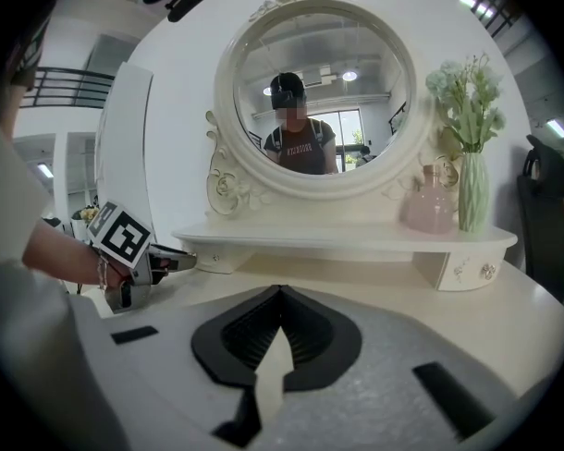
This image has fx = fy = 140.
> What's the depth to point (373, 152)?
23.8 centimetres.
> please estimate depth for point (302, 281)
24.2 centimetres.
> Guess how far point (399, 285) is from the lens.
18.6 centimetres.
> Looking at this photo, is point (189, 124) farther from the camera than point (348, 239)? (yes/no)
Yes.
